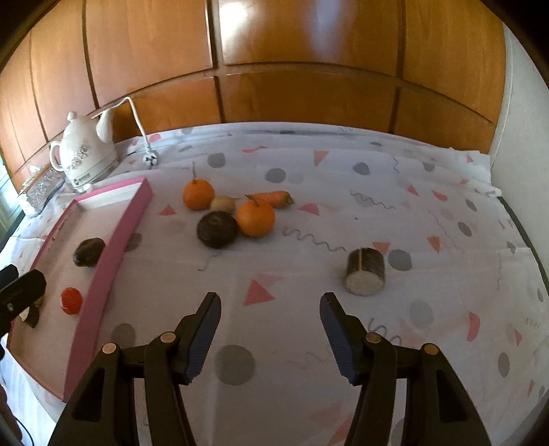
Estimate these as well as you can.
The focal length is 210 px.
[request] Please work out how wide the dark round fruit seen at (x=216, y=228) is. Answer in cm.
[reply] 3.9 cm.
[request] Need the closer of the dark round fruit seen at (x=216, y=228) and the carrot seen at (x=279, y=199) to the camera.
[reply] The dark round fruit.
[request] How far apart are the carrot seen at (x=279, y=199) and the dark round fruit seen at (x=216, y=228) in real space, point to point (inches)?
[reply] 3.2 in.
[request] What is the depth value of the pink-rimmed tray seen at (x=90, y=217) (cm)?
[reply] 25.4 cm.
